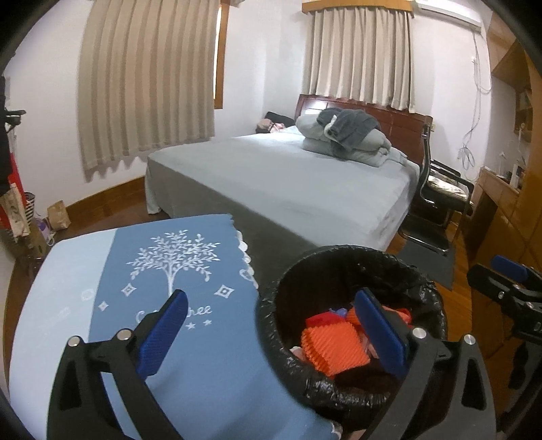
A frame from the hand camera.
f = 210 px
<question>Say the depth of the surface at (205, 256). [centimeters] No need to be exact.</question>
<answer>About 41 cm</answer>
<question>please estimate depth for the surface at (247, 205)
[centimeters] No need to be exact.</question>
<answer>About 76 cm</answer>
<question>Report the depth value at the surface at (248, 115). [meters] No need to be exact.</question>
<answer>About 2.60 m</answer>
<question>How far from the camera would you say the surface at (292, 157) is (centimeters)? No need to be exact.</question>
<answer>About 134 cm</answer>
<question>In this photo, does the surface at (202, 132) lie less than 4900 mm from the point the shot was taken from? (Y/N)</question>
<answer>Y</answer>
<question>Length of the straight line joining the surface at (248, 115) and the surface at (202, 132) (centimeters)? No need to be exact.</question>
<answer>About 85 cm</answer>
